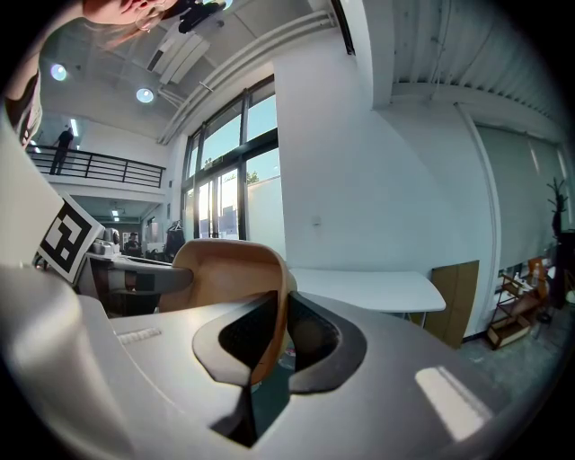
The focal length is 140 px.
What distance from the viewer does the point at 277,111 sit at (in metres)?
1.514

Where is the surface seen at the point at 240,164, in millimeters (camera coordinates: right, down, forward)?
(-797, -1081, 2166)

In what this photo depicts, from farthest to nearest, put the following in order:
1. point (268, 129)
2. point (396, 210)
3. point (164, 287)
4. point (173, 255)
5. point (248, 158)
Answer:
point (173, 255) > point (248, 158) > point (268, 129) > point (396, 210) > point (164, 287)

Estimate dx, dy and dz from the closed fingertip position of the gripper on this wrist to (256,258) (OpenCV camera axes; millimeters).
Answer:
(-26, -19, 39)

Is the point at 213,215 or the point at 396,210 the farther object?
the point at 213,215

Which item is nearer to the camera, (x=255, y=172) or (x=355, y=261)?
(x=355, y=261)

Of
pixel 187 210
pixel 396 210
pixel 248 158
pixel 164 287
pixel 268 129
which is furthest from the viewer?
pixel 187 210

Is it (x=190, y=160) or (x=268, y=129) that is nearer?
(x=268, y=129)

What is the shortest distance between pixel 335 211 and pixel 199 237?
3.002 metres

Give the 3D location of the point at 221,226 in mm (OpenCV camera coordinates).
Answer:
(-1239, -8, 2451)

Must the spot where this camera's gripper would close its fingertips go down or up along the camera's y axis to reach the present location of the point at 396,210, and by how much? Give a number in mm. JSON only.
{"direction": "up", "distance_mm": 197}

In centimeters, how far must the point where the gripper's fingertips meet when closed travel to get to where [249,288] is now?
5.4

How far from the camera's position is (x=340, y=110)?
1160 millimetres

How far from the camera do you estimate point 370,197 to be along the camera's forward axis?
3.571 ft

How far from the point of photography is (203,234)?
9.018 feet

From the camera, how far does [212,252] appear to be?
0.162 metres

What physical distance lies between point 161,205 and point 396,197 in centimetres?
573.5

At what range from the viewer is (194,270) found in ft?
0.534

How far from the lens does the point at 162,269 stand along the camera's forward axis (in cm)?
13.2

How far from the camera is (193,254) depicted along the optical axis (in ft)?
0.524

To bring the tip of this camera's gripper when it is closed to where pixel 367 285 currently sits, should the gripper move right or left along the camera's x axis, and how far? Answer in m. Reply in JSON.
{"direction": "right", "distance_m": 0.547}

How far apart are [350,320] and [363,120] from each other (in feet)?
5.538

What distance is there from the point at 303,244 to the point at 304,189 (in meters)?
0.578

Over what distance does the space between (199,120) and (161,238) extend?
3.734 metres

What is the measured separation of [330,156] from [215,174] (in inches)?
93.26

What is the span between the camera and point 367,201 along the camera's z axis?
1105 millimetres

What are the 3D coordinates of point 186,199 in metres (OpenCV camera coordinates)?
(-2.759, -0.782, 3.223)
